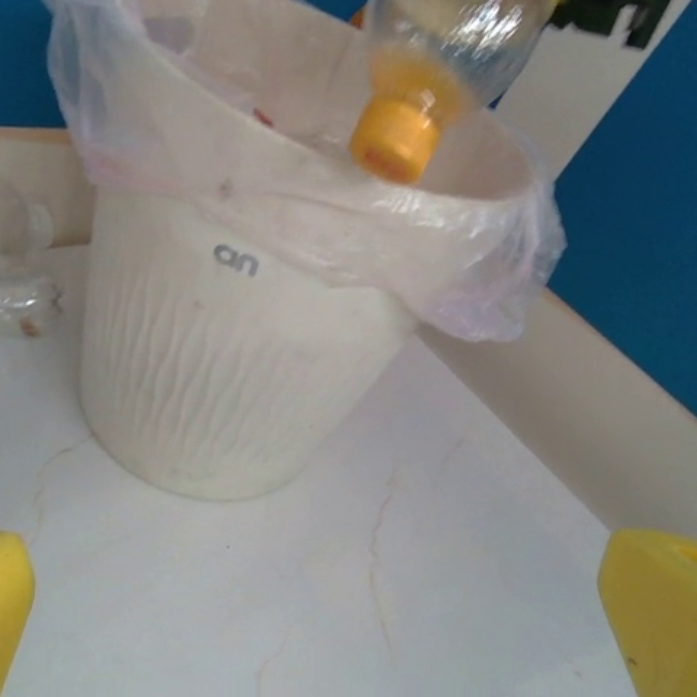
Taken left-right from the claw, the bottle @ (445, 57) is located 4 cm right.
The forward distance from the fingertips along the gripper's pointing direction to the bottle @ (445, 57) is 15 cm.
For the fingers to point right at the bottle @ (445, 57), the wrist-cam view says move up.
